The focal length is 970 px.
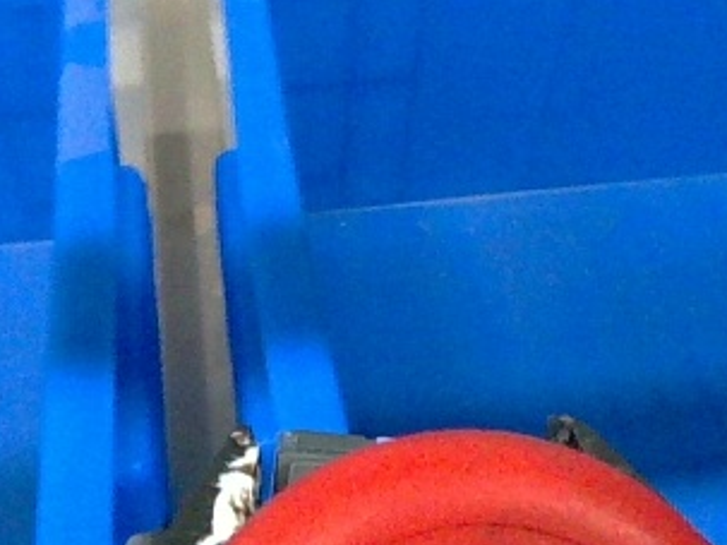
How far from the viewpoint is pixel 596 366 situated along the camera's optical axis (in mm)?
427

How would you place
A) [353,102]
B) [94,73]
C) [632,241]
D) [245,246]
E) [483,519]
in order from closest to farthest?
[483,519] < [245,246] < [94,73] < [353,102] < [632,241]

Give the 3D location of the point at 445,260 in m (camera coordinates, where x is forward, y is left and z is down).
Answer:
(0.451, -0.038, -0.005)

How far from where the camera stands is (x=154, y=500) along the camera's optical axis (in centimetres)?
23.6

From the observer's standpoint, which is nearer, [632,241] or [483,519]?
[483,519]

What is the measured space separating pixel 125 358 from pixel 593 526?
18.3cm

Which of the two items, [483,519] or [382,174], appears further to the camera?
[382,174]

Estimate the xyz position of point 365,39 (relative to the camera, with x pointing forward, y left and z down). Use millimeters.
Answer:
(386, -1, -93)

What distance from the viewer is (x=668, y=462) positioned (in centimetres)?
40.2

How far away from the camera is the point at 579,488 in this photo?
0.215 feet

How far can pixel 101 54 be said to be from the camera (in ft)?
0.970

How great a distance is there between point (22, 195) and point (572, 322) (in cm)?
24.7

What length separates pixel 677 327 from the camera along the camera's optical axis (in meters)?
0.443

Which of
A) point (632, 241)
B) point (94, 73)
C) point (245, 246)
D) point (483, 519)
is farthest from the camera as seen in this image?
point (632, 241)

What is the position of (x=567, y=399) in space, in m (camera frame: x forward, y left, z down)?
(0.416, -0.086, 0.054)

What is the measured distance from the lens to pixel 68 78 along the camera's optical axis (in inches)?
11.34

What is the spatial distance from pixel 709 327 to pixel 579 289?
0.059m

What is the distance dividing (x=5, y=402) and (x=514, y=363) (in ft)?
0.699

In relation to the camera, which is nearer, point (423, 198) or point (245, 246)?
point (245, 246)

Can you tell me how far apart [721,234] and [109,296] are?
13.20 inches

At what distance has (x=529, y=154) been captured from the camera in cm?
45.9

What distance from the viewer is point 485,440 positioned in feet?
0.222
